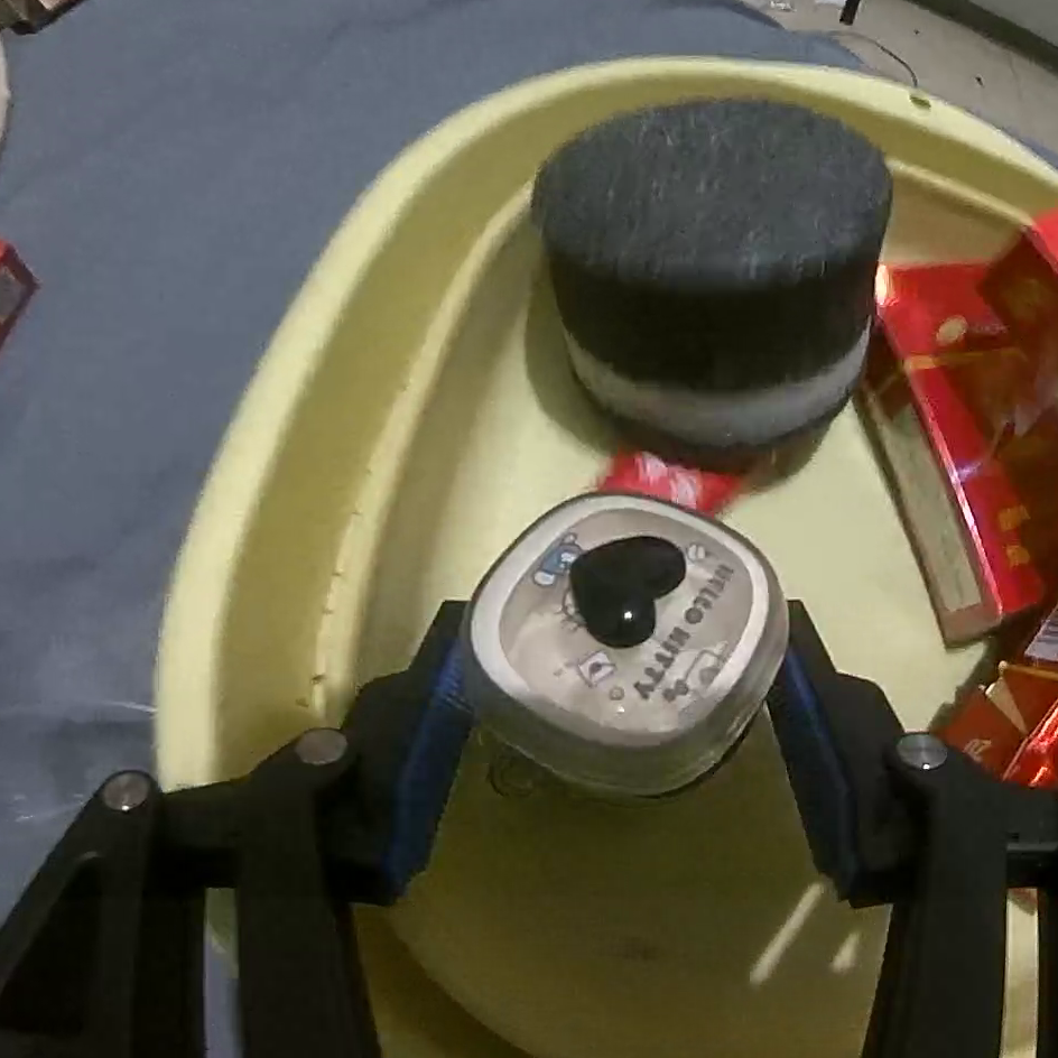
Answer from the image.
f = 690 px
Q1. What's the actual width across the small Hello Kitty tin (inches)?
A1. 1.6 in

Q2. Compute the depth of the yellow basin in camera coordinates. (in inches)
A2. 4.8 in

Q3. In the actual world, the black-topped jar seen at [715, 268] is how far from the small Hello Kitty tin seen at [627, 624] (inches)?
A3. 2.2 in

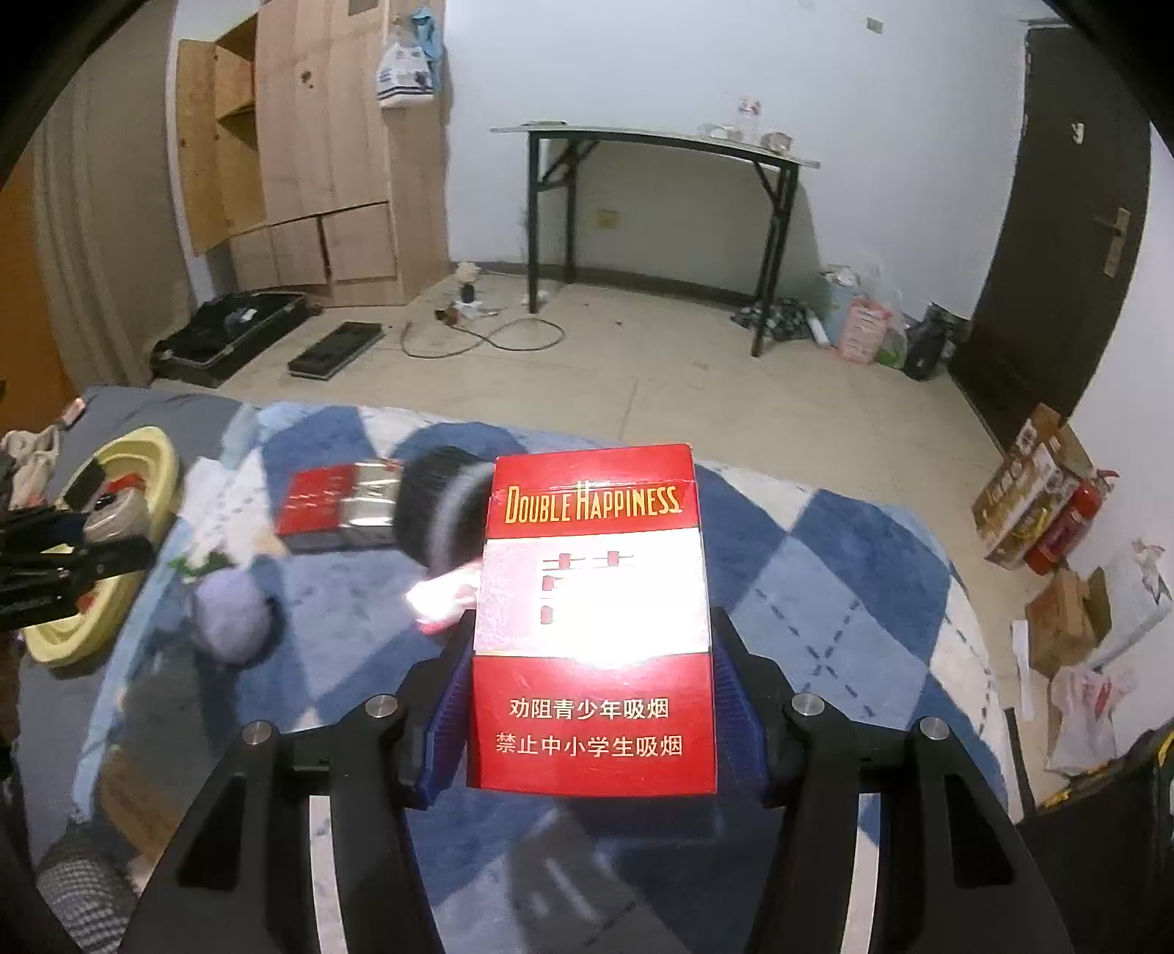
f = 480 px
Q4. What's the actual width across the red Double Happiness box (inches)?
A4. 2.0 in

Q5. Compute the depth of the red Double Happiness box in camera coordinates. (in inches)
A5. 4.0 in

Q6. In the actual world, the dark round sponge seen at [434, 507] is how far from the red Double Happiness box seen at [591, 624] (inches)?
A6. 5.6 in

